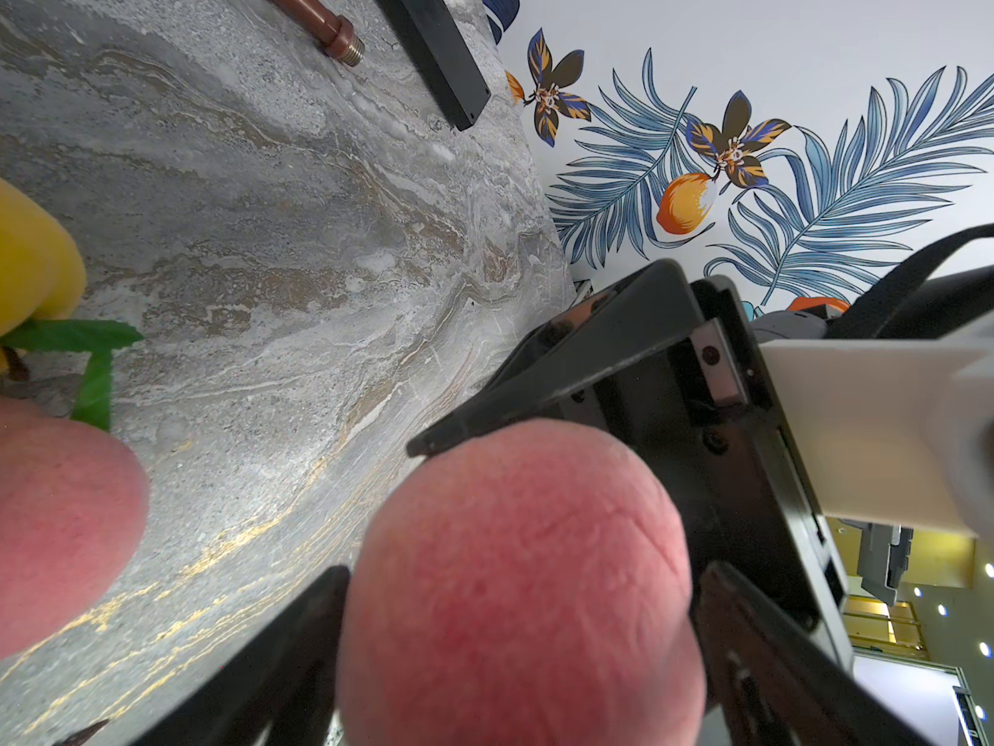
The distance separating the pink-red peach at pixel (518,633) from the fingertips is 0.03 meters.
